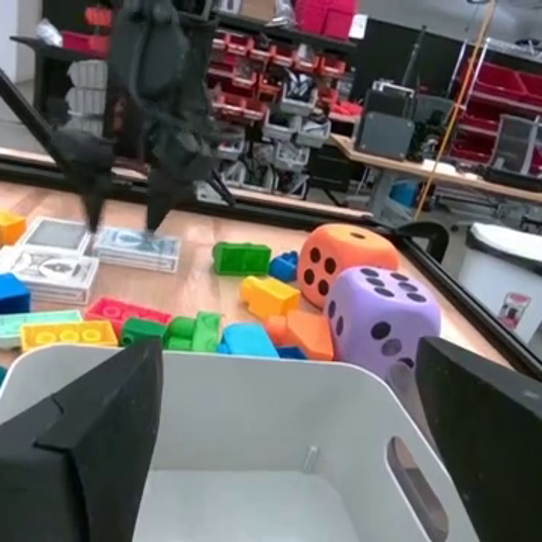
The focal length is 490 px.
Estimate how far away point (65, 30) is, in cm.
380.0
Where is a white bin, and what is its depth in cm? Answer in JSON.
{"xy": [520, 265], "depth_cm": 199.9}
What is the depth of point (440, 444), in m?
0.094
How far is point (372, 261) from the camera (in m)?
0.488
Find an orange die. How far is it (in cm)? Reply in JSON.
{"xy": [342, 246], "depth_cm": 49.3}
